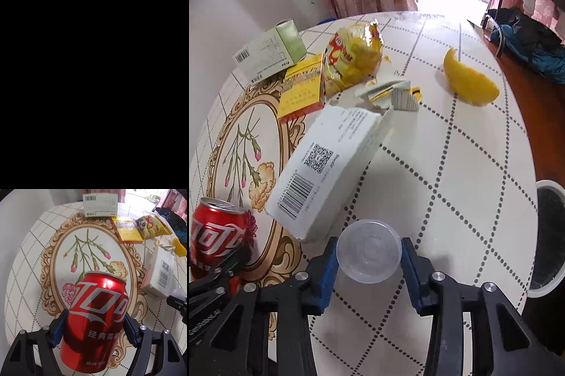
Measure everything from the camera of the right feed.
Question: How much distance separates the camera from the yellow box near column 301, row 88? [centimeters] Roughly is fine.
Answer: Around 15 cm.

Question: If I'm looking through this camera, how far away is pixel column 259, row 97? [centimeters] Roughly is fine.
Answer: Estimated at 17 cm.

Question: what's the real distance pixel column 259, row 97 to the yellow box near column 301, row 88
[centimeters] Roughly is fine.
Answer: About 8 cm apart.

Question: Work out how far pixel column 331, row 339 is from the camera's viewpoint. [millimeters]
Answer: Pixel column 331, row 339 sits about 101 mm away.

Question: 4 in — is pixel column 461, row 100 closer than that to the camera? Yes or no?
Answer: No

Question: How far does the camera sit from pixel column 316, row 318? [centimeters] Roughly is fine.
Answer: Depth: 11 cm.

